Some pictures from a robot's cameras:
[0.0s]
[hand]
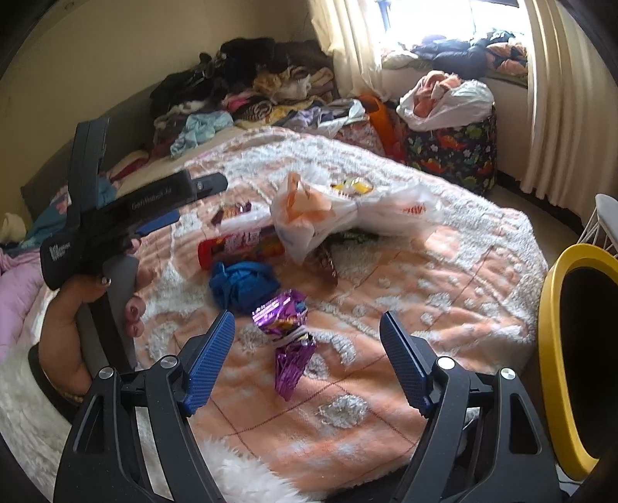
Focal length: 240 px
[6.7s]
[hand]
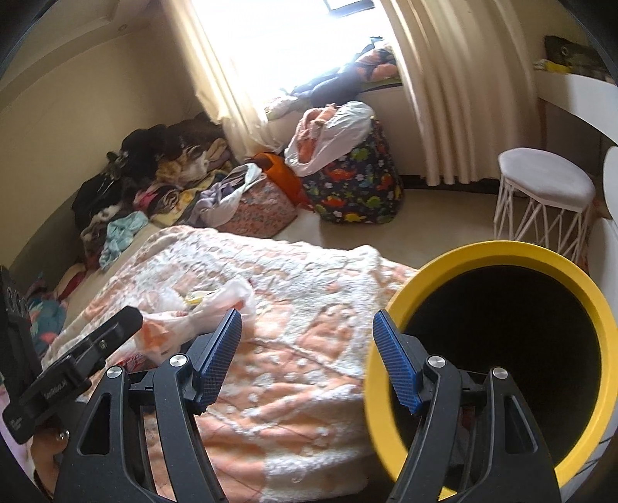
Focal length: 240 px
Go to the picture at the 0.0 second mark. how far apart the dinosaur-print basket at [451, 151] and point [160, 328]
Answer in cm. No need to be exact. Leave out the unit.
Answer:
115
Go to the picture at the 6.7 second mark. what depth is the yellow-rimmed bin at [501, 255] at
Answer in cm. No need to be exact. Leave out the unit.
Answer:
19
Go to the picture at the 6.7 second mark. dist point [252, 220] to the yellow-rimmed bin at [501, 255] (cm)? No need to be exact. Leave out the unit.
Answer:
131
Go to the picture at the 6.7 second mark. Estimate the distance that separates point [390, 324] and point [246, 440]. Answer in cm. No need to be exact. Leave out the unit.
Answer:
17
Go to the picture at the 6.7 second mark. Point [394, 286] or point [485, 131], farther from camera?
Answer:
point [485, 131]
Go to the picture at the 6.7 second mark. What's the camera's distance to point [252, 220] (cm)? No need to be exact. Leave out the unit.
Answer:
137
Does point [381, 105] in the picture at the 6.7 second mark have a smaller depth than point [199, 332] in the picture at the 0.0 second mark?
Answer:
no
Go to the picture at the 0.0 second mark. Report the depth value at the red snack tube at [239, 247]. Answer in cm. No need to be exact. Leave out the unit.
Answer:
23
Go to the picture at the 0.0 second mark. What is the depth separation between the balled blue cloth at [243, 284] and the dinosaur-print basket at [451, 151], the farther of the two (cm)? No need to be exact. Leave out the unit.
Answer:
64
